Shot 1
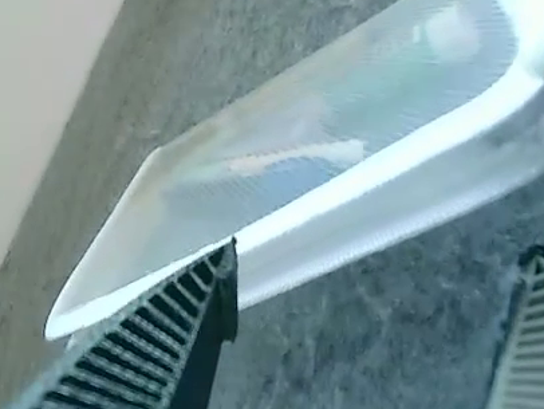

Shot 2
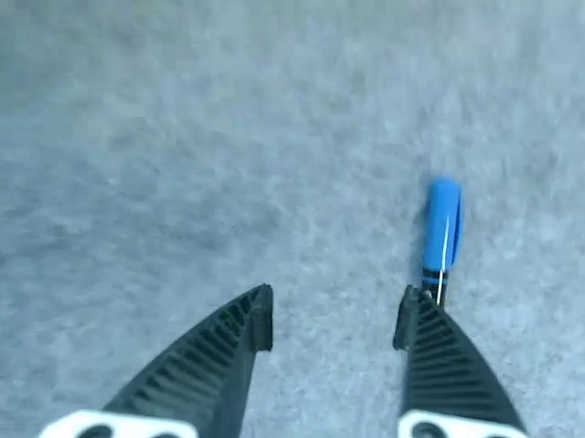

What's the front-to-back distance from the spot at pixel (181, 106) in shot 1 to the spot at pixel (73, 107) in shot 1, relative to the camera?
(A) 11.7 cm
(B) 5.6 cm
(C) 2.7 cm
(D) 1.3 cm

(A)

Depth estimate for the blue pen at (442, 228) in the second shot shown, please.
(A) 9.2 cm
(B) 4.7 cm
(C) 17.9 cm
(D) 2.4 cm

(C)

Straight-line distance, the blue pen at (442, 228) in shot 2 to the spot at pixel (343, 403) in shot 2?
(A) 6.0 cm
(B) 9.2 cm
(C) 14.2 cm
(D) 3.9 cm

(B)

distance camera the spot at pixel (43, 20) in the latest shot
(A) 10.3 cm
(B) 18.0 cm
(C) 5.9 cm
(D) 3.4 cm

(B)

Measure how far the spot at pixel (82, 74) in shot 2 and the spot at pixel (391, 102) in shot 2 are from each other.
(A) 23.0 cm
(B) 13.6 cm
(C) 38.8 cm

(B)

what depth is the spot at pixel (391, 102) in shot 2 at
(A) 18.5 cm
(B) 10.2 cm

(A)

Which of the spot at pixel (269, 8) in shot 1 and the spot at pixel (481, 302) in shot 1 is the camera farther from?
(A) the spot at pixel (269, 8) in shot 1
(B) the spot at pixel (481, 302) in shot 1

(A)

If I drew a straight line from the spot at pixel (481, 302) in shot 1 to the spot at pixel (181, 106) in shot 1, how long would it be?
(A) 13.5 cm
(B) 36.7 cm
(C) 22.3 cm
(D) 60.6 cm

(C)

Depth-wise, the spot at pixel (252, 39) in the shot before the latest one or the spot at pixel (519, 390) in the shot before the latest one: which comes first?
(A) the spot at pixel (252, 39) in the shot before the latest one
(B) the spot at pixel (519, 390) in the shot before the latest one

(B)

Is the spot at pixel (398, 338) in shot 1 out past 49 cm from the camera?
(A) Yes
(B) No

(B)

